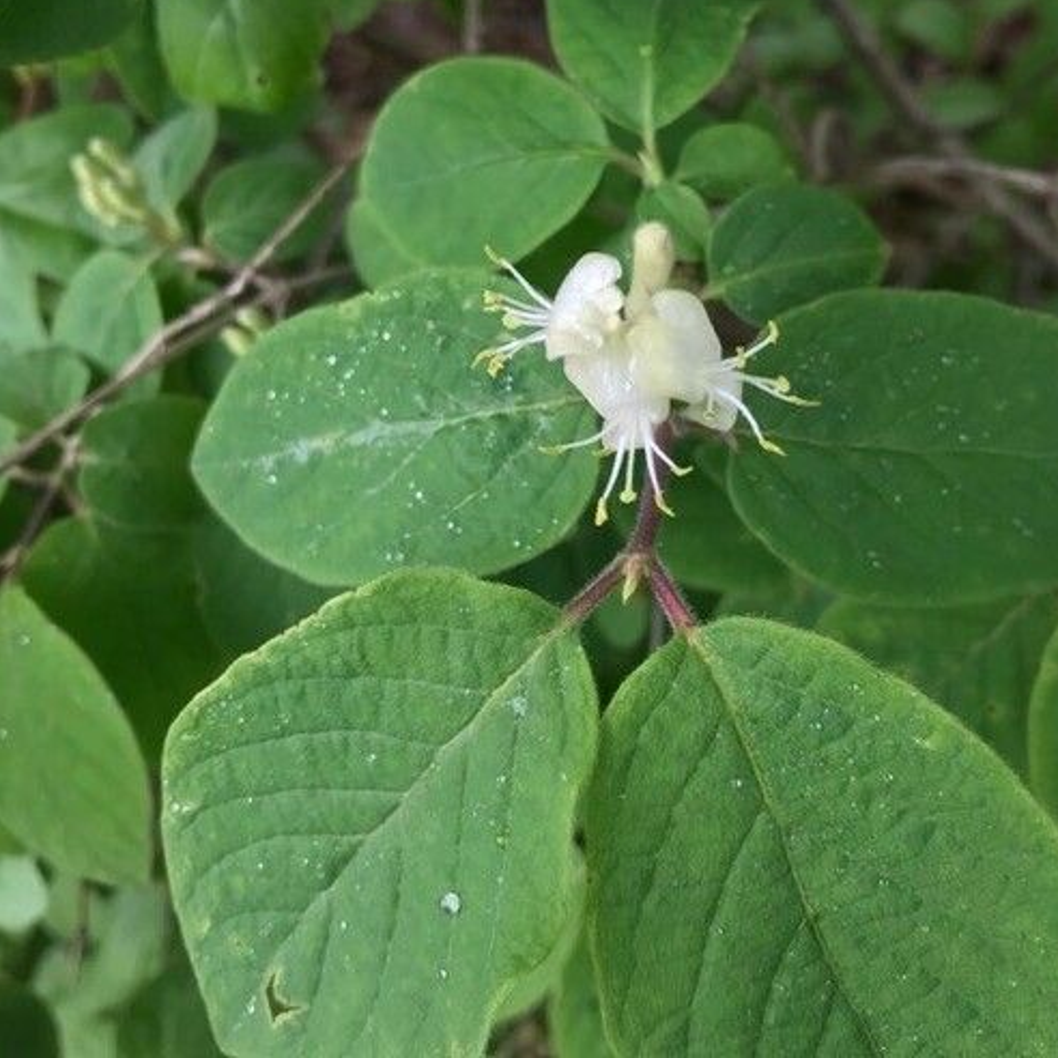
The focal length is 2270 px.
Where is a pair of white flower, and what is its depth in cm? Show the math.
Pixel: (633, 355)
Edge pixels: (491, 252), (779, 450)
Span in the image = √((779 - 491)² + (450 - 252)²) = 349 px
Physical span ≈ 2.6 cm
Distance from the camera = focal length × physical span / span in the image = 2270 × 2.6 / 349 = 16.9 cm
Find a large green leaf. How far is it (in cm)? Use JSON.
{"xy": [949, 450], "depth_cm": 18.0}
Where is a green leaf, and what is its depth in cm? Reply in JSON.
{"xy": [831, 869], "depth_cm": 15.5}
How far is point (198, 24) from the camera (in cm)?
22.6
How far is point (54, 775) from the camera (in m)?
0.207
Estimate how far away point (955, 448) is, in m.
0.179
